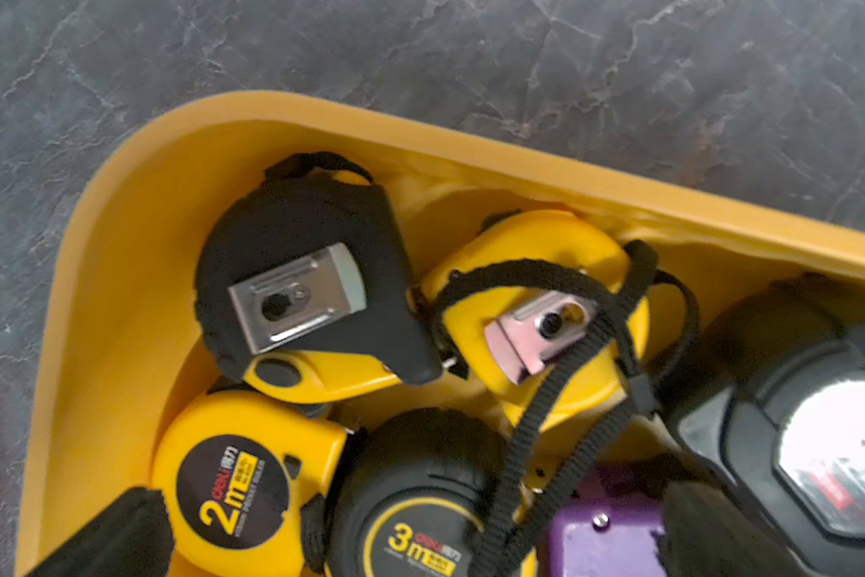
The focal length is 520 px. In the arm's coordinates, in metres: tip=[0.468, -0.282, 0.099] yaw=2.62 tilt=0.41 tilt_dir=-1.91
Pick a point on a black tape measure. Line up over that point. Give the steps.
Black tape measure: pixel (412, 494)
Spot straight below the gripper: (420, 376)
Error right in the picture ~ -0.001 m
Error up in the picture ~ -0.020 m
Picture right, in the arm's axes = (cos(yaw), sin(yaw)) = (cos(2.62), sin(2.62)) = (-0.867, 0.498)
Picture up, in the arm's axes = (-sin(yaw), cos(yaw)) = (-0.498, -0.867)
Move = error right * picture right + error up * picture up = -0.001 * (-0.867, 0.498) + (-0.020) * (-0.498, -0.867) = (0.011, 0.017) m
Target = tip + move = (0.468, -0.282) + (0.011, 0.017) = (0.479, -0.265) m
Length of the move = sqrt(0.011**2 + 0.017**2) = 0.02025 m
Lined up before the move (within 0.02 m)? 0.02025 >= 0.02, so no
